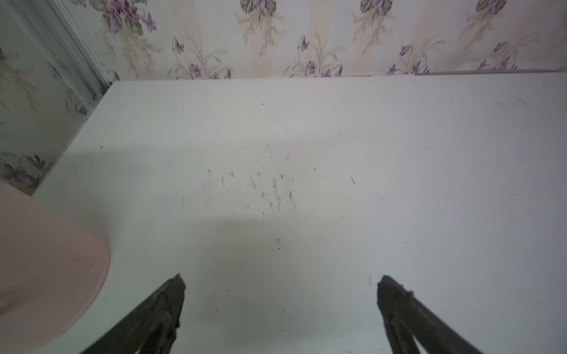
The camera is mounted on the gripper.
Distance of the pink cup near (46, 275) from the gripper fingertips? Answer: 15.5 cm
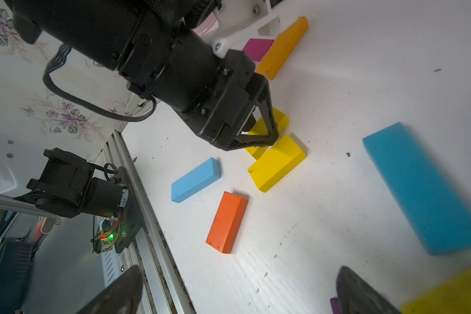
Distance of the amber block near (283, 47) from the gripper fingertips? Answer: 28.1 cm
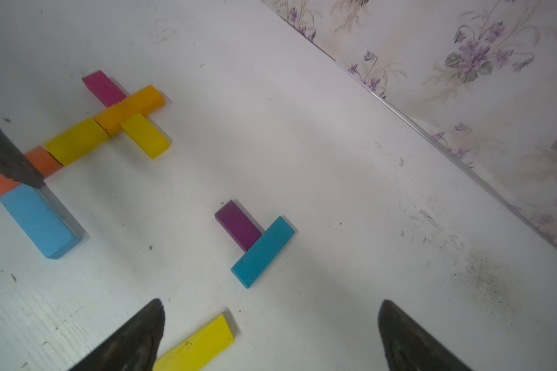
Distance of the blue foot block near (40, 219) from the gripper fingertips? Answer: 27.7 cm
